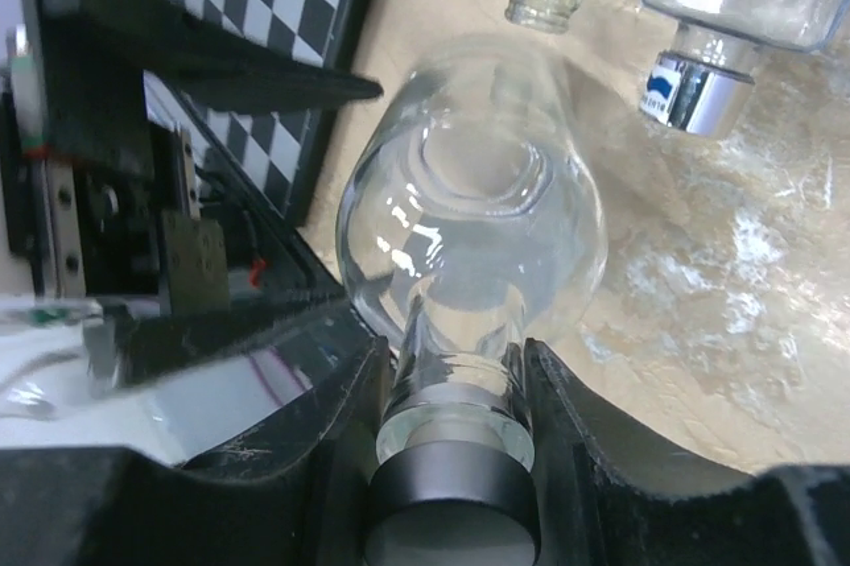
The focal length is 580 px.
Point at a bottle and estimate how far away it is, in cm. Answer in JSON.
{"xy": [471, 224], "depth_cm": 17.2}
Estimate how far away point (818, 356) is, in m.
0.243
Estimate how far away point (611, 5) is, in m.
0.272
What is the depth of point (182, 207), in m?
0.240
